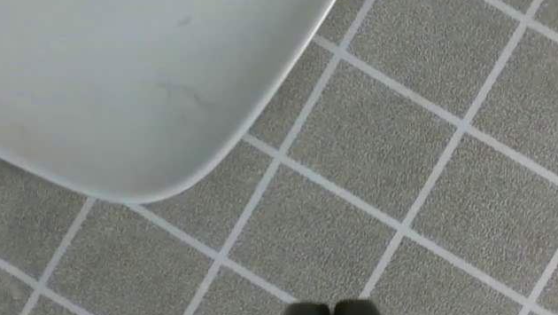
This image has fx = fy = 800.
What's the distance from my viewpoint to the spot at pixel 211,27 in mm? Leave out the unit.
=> 270
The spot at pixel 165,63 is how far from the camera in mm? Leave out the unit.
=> 271
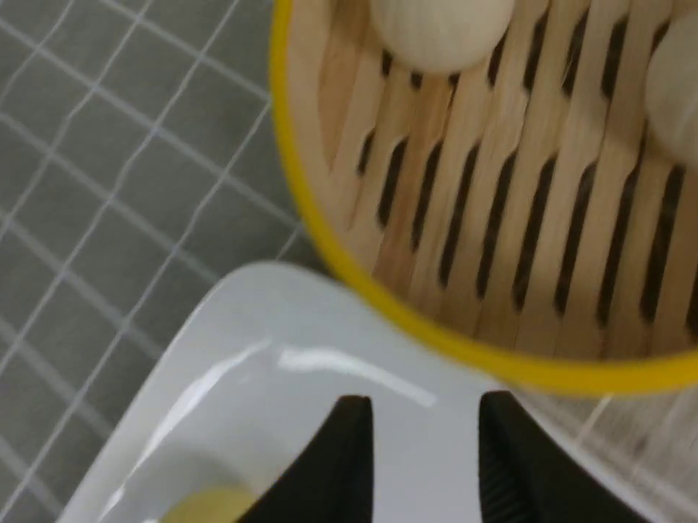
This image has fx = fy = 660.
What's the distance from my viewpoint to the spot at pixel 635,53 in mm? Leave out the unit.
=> 238
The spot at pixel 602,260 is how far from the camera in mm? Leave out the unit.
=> 229
